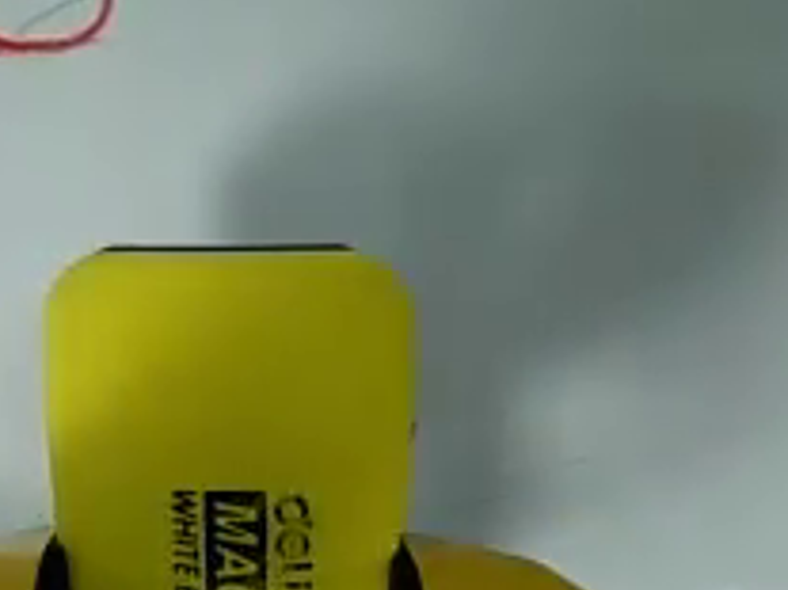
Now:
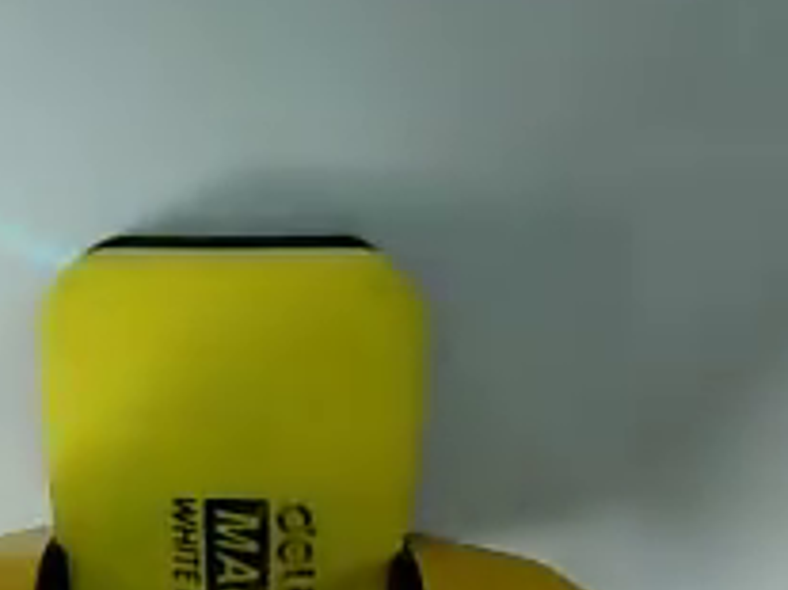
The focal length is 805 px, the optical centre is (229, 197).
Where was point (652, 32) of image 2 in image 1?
out of view
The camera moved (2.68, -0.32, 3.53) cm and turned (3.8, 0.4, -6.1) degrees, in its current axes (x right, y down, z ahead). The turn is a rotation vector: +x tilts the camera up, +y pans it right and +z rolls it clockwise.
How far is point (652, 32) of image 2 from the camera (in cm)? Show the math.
In image 1: out of view, so can't triangulate
Depth by eye ≈ 12.3 cm
